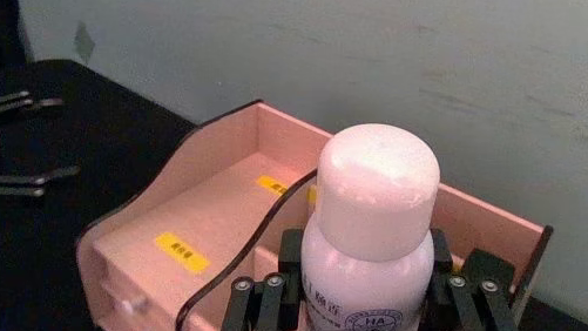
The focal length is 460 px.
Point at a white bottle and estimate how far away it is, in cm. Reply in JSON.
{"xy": [369, 256], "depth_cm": 12.4}
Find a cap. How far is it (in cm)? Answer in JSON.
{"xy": [379, 174], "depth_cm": 11.8}
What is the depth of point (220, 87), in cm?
61.9
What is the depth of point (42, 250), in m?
0.43
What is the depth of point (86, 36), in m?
0.79
